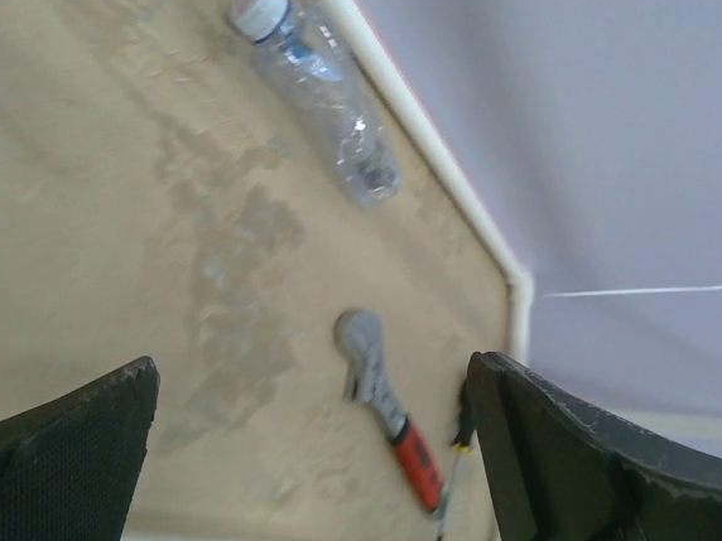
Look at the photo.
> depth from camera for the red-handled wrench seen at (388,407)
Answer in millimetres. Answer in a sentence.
Along the camera's viewing axis, the red-handled wrench seen at (388,407) is 442 mm out.
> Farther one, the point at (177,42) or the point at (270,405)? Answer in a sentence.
Between the point at (177,42) and the point at (270,405), the one lying at greater depth is the point at (270,405).
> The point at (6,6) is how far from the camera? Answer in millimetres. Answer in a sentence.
In this image, the depth of the point at (6,6) is roughly 210 mm.
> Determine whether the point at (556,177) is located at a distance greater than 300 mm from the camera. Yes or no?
yes
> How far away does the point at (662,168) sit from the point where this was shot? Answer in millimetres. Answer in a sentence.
The distance from the camera to the point at (662,168) is 552 mm.
